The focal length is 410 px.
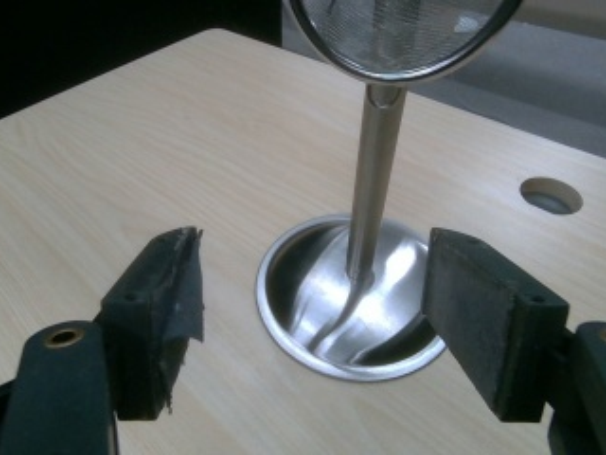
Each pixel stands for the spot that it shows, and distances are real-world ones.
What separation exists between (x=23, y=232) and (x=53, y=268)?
0.06 metres

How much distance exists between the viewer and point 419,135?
17.30 inches

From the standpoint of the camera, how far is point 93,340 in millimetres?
61

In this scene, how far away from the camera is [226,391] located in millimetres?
256

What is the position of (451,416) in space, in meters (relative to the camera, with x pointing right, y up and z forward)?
(0.087, -0.111, 0.248)

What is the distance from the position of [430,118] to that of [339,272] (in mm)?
241

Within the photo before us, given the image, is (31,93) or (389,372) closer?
(389,372)

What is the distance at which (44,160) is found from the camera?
1.365 ft

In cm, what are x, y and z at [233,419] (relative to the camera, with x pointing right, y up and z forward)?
(-4.2, -11.5, 24.4)

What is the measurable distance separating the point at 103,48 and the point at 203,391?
1042mm

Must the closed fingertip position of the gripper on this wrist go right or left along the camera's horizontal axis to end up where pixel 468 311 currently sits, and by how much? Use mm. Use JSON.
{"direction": "right", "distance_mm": 33}

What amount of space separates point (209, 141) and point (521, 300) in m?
0.40

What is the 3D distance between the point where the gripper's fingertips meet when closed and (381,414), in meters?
0.18

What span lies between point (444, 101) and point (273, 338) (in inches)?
63.20

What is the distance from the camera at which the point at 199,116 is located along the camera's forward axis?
1.537ft

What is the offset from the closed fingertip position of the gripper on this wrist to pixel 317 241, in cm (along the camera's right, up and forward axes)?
(1.0, -0.5, 21.9)

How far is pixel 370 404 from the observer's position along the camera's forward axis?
0.825ft

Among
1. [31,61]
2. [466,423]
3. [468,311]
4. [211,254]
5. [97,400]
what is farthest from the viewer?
[31,61]

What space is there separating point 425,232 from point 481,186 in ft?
0.28

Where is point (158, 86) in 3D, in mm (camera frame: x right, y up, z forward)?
(-187, 182, 518)

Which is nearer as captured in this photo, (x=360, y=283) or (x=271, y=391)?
(x=271, y=391)

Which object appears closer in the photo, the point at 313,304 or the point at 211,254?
the point at 313,304

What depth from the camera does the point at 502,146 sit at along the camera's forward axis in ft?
1.40

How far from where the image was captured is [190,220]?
14.02 inches

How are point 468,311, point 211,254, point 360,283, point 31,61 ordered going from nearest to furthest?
point 468,311
point 360,283
point 211,254
point 31,61

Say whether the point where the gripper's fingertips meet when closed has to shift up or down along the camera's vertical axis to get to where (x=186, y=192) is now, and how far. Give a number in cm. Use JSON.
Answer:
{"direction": "up", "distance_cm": 3.9}

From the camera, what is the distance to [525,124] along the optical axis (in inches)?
60.85
